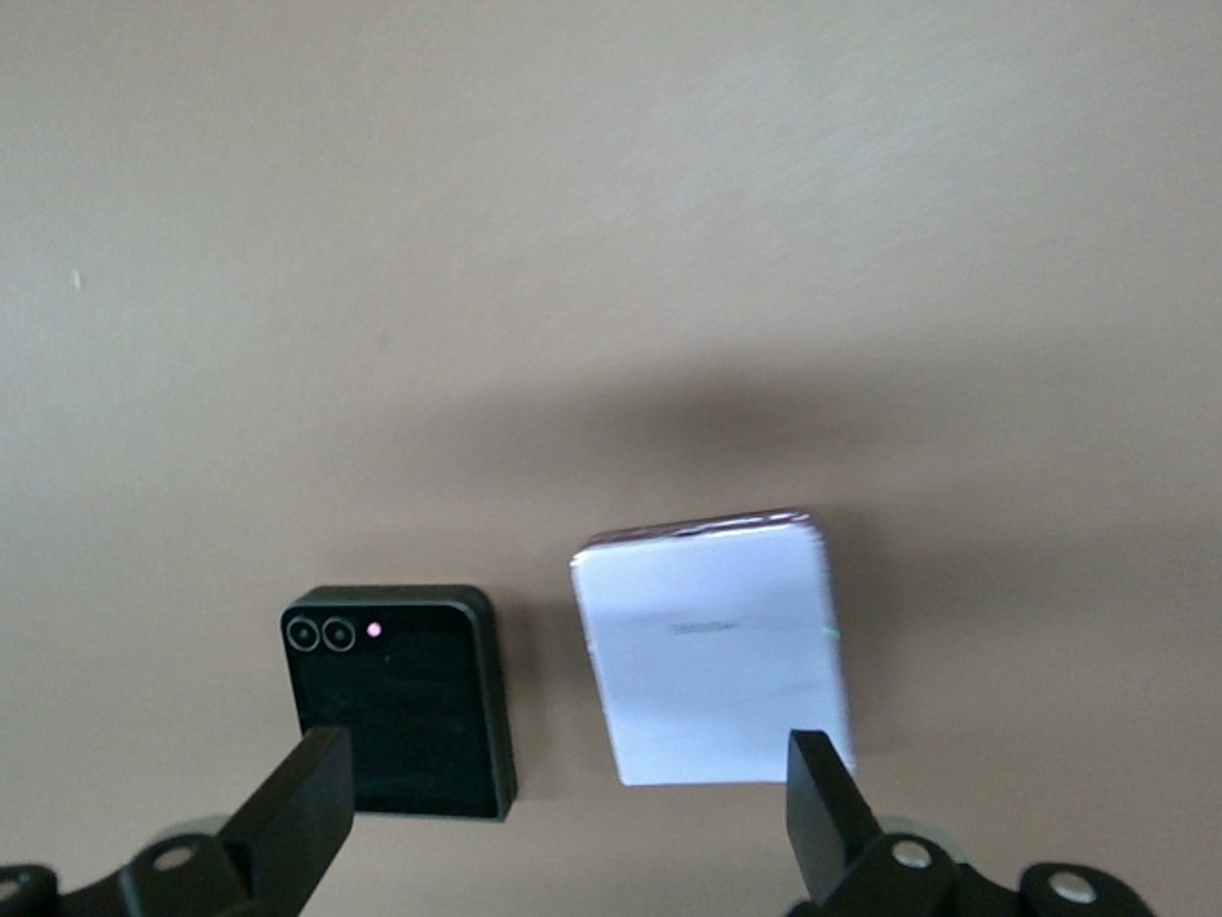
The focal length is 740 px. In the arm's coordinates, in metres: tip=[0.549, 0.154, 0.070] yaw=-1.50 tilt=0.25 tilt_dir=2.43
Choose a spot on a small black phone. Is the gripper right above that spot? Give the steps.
Small black phone: at (403, 698)
Where the gripper would land: (621, 614)
Error right in the picture ≈ -0.075 m
Error up in the picture ≈ -0.036 m
Picture right, in the arm's axes = (cos(yaw), sin(yaw)) = (cos(-1.50), sin(-1.50)) = (0.071, -0.997)
Picture up, in the arm's axes = (-sin(yaw), cos(yaw)) = (0.997, 0.071)
Move = error right × picture right + error up × picture up = -0.075 × (0.071, -0.997) + (-0.036) × (0.997, 0.071) = (-0.041, 0.072) m
Goal = tip + move = (0.549, 0.154) + (-0.041, 0.072) = (0.508, 0.226) m
Length of the move = √((-0.041)² + 0.072²) = 0.083 m
Lined up (within 0.02 m)? 0.083 ≥ 0.02, so no
